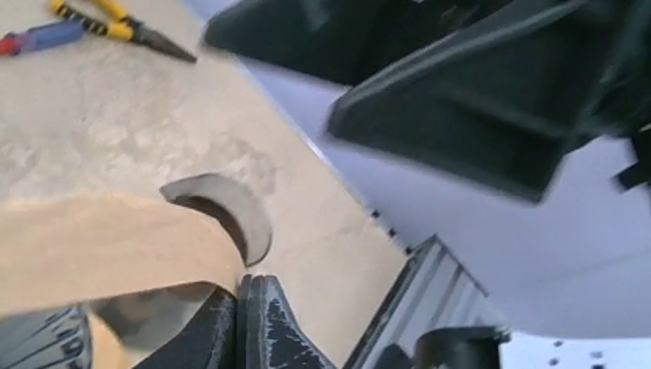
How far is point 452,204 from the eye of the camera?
2.670 feet

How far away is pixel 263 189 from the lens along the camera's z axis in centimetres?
69.6

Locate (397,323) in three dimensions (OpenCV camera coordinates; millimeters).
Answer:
(74, 145, 710)

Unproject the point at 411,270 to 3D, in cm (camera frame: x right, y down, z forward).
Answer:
(9.8, 9.9, 78.4)

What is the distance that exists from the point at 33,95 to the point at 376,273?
1.295ft

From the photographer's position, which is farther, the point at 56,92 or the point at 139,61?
the point at 139,61

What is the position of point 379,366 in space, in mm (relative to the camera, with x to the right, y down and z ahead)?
(50, 176, 652)

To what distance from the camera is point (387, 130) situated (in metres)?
0.202

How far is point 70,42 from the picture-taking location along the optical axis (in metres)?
0.626

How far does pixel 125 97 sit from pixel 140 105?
0.017m

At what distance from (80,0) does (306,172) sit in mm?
301

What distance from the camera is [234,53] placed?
26.9 cm

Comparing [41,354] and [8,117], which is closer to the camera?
[41,354]

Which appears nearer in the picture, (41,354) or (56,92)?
(41,354)

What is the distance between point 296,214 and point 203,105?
152 mm

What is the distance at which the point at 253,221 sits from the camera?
1.545ft

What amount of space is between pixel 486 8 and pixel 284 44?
3.22 inches

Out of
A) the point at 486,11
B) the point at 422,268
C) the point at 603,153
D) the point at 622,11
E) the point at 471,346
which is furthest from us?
the point at 422,268

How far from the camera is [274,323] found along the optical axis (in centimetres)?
11.0

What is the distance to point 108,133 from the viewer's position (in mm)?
597

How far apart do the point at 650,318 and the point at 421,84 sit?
2.232 feet

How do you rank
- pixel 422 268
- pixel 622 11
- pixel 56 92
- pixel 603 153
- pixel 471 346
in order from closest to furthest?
1. pixel 622 11
2. pixel 471 346
3. pixel 56 92
4. pixel 603 153
5. pixel 422 268

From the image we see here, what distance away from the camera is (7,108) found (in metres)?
0.538
